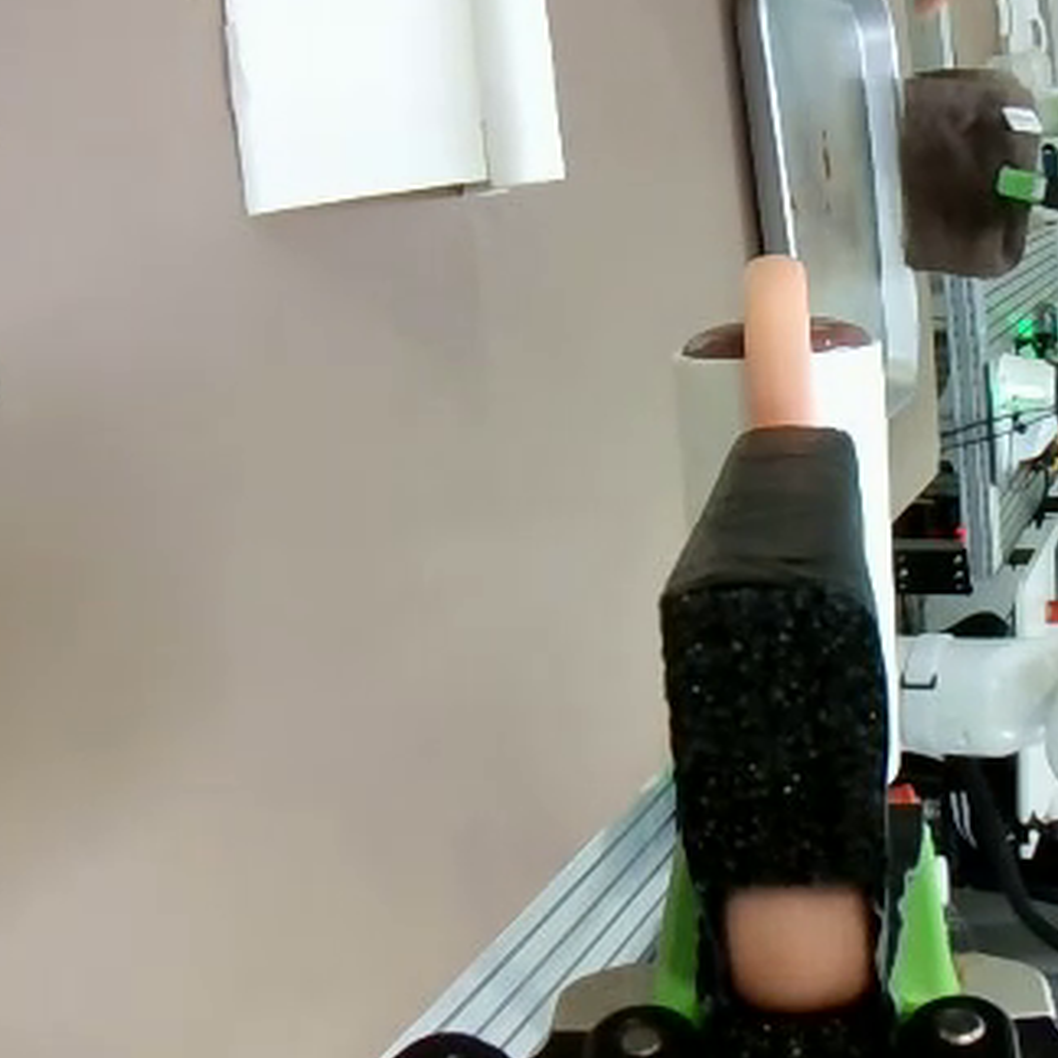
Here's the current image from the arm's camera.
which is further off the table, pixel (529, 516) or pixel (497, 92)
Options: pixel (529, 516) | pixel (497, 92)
pixel (497, 92)
